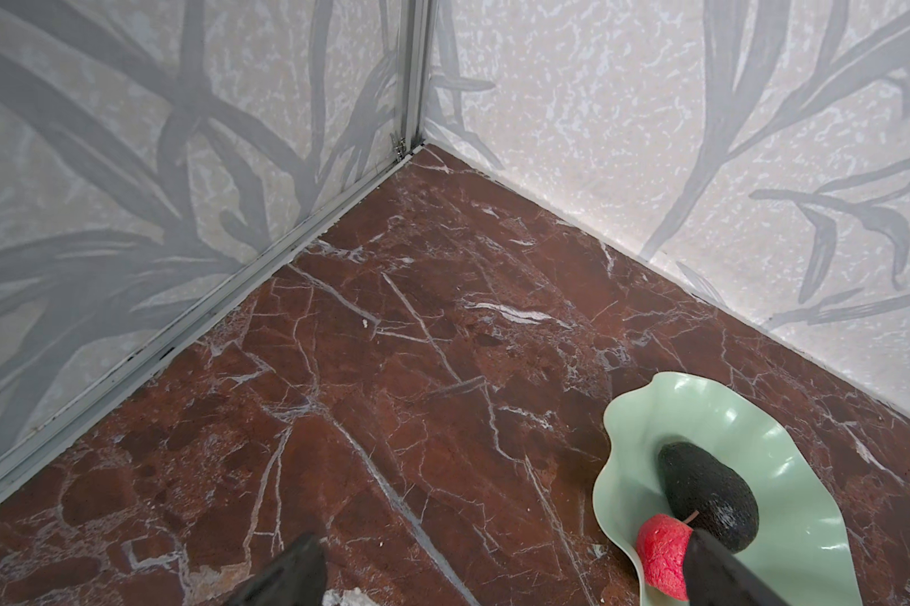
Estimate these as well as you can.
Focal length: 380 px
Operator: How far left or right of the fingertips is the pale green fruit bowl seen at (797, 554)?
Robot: About 10 inches to the right.
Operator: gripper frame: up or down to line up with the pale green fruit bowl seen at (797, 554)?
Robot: You'd move down.
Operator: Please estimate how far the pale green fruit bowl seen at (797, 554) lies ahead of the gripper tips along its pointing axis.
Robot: 6 inches from the fingertips.
